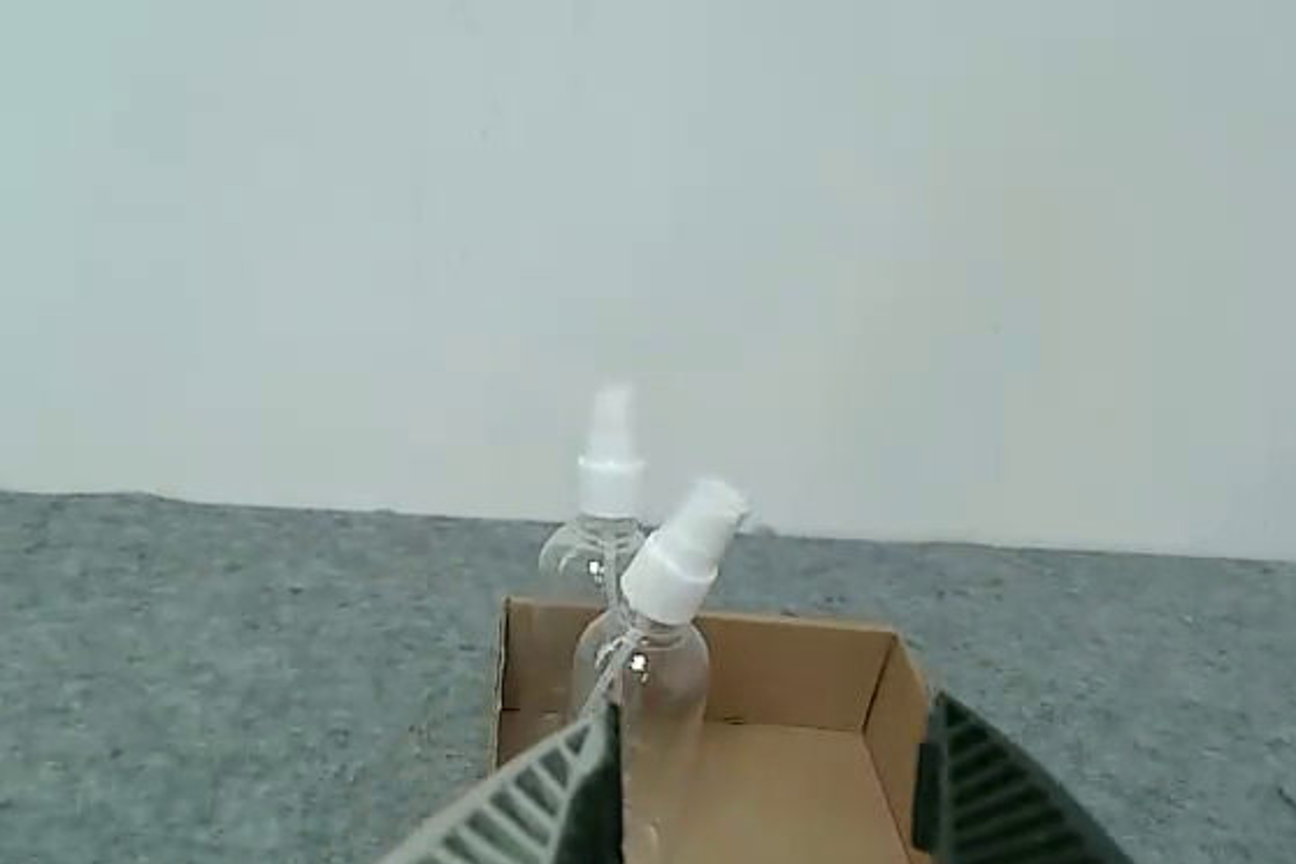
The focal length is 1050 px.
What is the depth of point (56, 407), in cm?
45.9
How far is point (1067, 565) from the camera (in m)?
0.633
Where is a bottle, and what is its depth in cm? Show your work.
Position in the image: (642, 656)
Edge pixels: (574, 666), (706, 692)
Apparent size = √((706 − 574)² + (692 − 666)²) = 135 px
Actual size ≈ 4.1 cm
Distance from the camera = focal length × actual size ÷ apparent size = 1050 × 4.1 ÷ 135 = 31.9 cm
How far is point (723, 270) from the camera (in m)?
0.506
